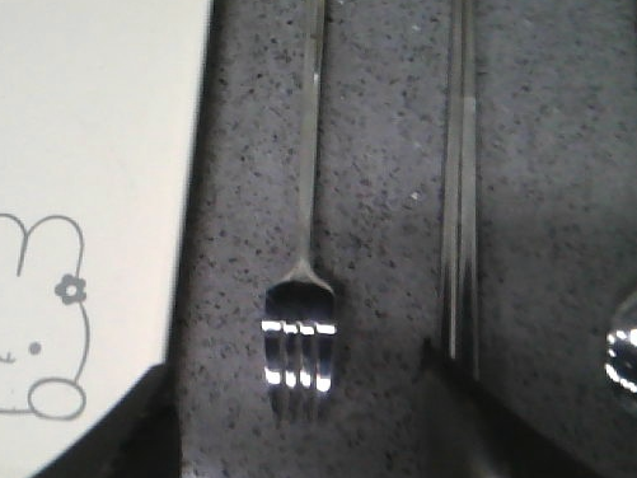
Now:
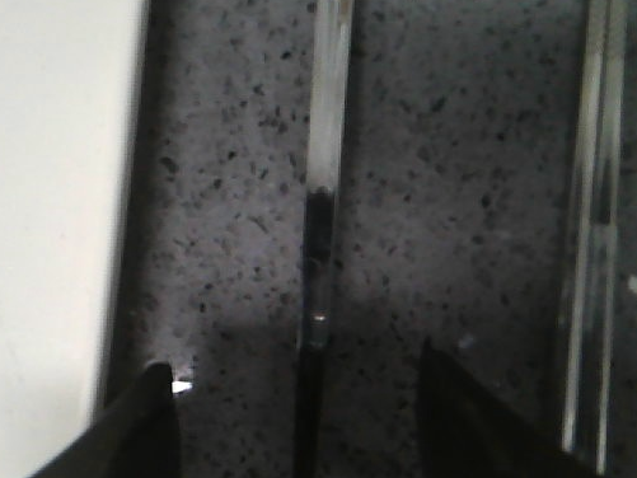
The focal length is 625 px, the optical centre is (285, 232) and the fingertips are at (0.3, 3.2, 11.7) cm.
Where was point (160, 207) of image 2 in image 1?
[218, 105]
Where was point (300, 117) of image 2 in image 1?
[298, 54]
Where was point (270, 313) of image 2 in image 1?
[282, 161]
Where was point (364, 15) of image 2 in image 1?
[332, 1]
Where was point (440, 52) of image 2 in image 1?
[375, 18]
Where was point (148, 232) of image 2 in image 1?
[211, 118]
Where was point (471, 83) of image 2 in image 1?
[393, 32]
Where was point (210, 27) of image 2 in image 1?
[246, 9]
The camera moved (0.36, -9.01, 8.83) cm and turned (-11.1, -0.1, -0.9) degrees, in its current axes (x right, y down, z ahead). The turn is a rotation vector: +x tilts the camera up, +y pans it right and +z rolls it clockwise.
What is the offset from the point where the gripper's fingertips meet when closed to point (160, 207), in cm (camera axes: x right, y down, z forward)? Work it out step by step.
In image 1: (218, 105)
Lens distortion: small
With the camera's turn undone = (218, 105) rotated by (11.1, 0.1, 0.9) degrees = (218, -29)
Parallax in y = -29 - 207 = -236 px
Pixels from centre = -29 - 232 = -261 px
Depth = (focal length * move down - pixels from centre * move ahead) / parallax = (625 * (-9.01) - (-261) * 8.83) / (-236) = (-5631.25 - (-2304.63)) / (-236) = -3326.62 / (-236) = 14.1 cm
Right of the camera = (x - centre x) * depth / focal length = (160 - 285) * 14.1 / 625 = -2.8 cm
Down from the camera = (y - centre y) * depth / focal length = (207 - 232) * 14.1 / 625 = -0.6 cm
From the fingertips = (right, down, depth) - fingertips = (-2.8, -0.6, 14.1) - (0.3, 3.2, 11.7) = (-3.1, -3.8, 2.4) cm
Between the fingers? no
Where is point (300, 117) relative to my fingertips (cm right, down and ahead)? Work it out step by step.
In image 1: (298, 54)
Lens distortion: small
With the camera's turn undone = (298, 54) rotated by (11.1, 0.1, 0.9) degrees = (304, -86)
Parallax in y = -86 - 117 = -203 px
Pixels from centre = -86 - 232 = -318 px
Depth = (focal length * move down - pixels from centre * move ahead) / parallax = (625 * (-9.01) - (-318) * 8.83) / (-203) = (-5631.25 - (-2807.94)) / (-203) = -2823.31 / (-203) = 13.9 cm
Right of the camera = (x - centre x) * depth / focal length = (300 - 285) * 13.9 / 625 = 0.3 cm
Down from the camera = (y - centre y) * depth / focal length = (117 - 232) * 13.9 / 625 = -2.6 cm
From the fingertips = (right, down, depth) - fingertips = (0.3, -2.6, 13.9) - (0.3, 3.2, 11.7) = (0.0, -5.8, 2.2) cm
Between the fingers? no
